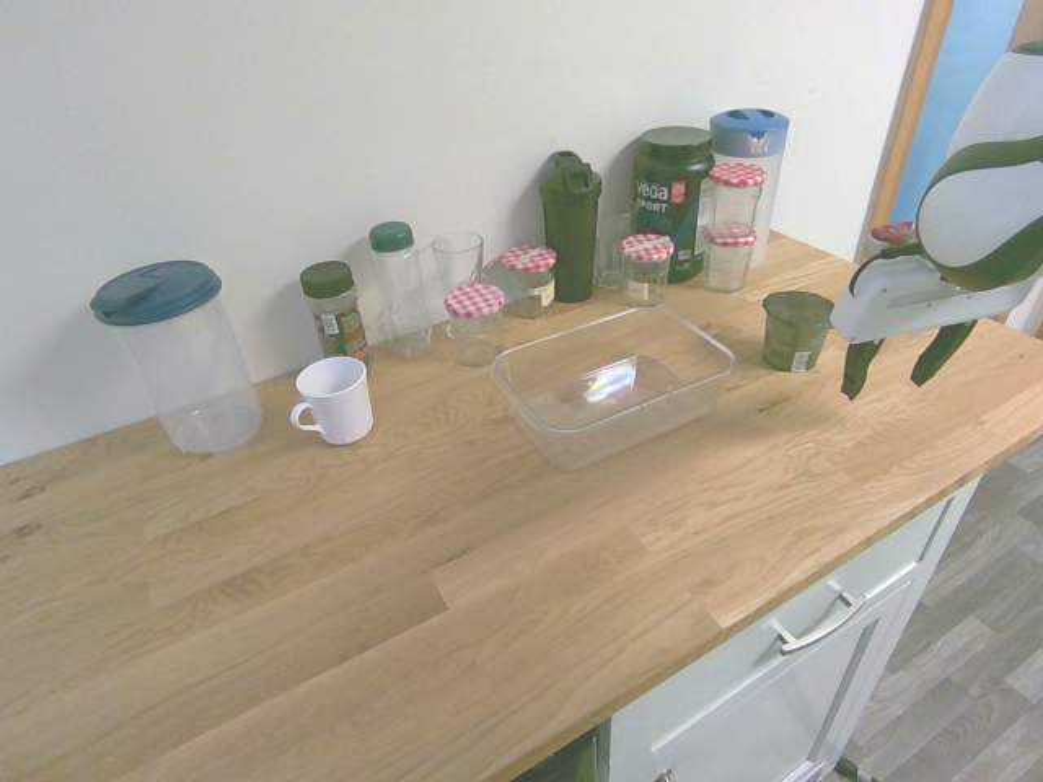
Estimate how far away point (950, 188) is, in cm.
43.9
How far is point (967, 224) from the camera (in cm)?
42.7
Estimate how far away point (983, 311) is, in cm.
63.1
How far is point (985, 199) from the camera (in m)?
0.42
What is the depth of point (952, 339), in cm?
66.3
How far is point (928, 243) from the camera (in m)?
0.46
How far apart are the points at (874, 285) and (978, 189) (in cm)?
16.0
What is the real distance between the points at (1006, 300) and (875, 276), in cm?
16.5
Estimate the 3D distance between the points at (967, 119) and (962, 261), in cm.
15.5
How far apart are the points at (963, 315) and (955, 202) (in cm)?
24.6
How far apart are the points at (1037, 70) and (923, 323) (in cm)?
23.4
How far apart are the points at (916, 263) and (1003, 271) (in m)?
0.17
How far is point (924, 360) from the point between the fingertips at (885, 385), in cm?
4.7
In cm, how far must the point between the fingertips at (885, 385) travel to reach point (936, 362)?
5.3
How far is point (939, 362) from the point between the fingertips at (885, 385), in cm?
5.6
